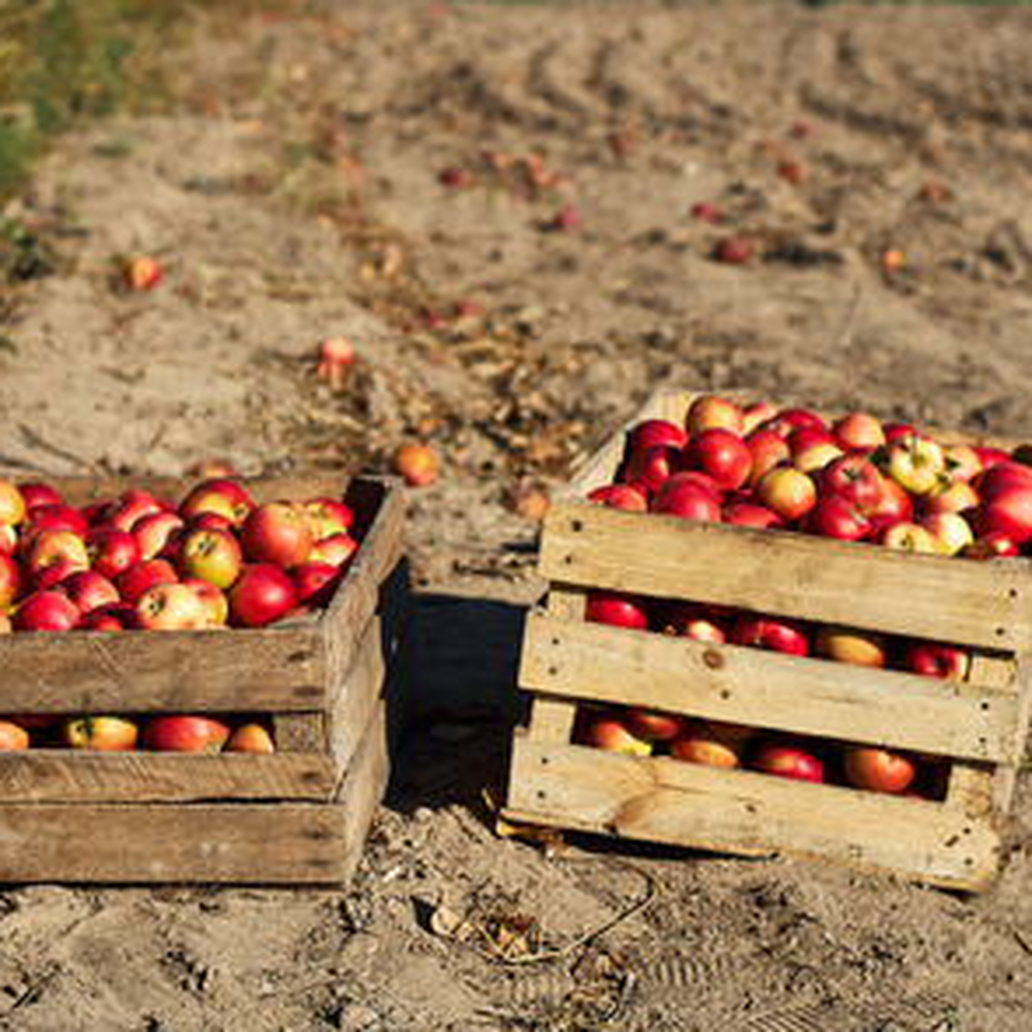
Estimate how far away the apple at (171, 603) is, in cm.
385.2
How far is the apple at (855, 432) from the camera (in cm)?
453.5
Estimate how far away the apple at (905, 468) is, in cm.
427.3
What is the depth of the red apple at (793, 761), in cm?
392.7
